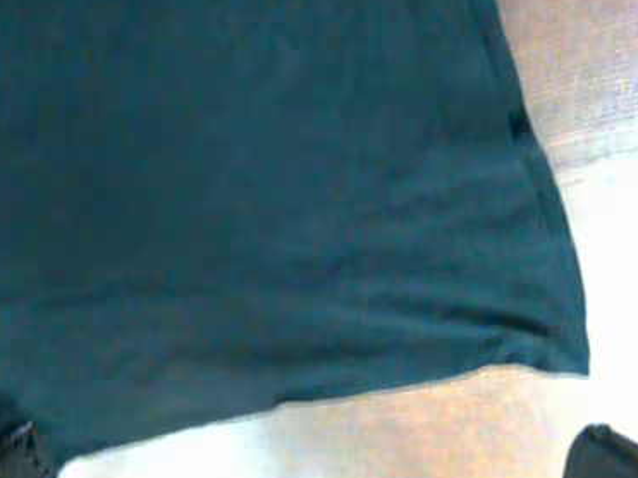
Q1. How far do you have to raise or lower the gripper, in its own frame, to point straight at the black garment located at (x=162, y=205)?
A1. 37 mm down

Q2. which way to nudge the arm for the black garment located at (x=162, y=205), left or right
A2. left

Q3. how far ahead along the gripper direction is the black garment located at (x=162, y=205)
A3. 221 mm

